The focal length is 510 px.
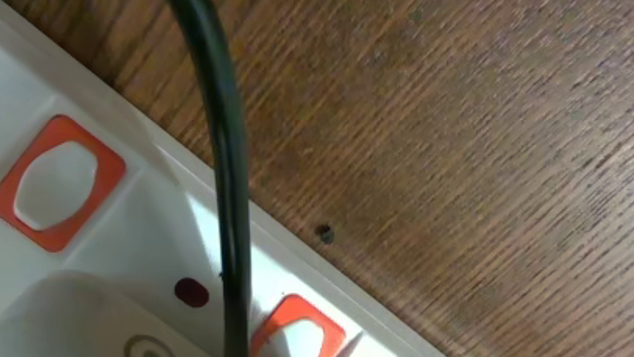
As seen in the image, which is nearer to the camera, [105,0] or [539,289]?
[105,0]

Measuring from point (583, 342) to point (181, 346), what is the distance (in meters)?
0.099

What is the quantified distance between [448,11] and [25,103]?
0.080m

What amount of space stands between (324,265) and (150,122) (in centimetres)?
4.8

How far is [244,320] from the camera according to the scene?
0.302ft

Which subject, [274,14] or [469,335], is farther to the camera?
[469,335]

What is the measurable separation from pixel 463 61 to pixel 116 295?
0.079 meters

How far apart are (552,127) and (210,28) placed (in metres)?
0.074

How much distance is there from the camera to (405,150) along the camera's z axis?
110 mm

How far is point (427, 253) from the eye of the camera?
0.118 metres

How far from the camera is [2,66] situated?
0.084 meters

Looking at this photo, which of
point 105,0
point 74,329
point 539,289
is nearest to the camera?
point 74,329

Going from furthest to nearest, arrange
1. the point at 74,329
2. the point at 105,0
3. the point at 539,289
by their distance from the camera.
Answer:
1. the point at 539,289
2. the point at 105,0
3. the point at 74,329

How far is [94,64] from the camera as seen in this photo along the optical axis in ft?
0.343

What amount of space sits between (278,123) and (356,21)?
26mm

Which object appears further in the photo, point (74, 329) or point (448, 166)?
point (448, 166)

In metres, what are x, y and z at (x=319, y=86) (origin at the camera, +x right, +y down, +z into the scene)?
(0.000, -0.019, 0.106)

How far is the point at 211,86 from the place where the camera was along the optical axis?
0.248ft

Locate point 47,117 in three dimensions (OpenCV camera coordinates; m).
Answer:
(-0.047, -0.011, 0.086)

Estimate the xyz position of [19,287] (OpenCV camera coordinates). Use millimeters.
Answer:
(-56, 21, 92)

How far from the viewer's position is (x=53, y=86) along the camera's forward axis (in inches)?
3.40

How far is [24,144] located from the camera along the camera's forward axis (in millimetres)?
86

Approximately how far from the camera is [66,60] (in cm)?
9.7
